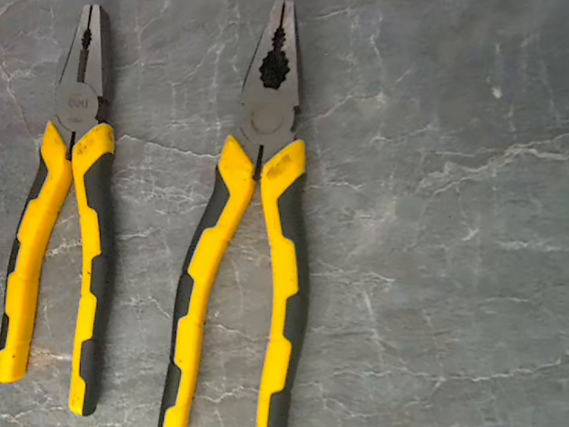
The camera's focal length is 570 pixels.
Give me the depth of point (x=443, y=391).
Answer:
0.242 m.
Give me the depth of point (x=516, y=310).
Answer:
0.243 m.
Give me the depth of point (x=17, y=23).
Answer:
0.271 m.
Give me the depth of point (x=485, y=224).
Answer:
0.247 m.
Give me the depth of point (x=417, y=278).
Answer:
0.247 m.
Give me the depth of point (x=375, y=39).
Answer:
0.256 m.
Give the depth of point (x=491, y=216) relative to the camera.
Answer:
0.247 m.
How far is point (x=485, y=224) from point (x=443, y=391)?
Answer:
0.060 m.
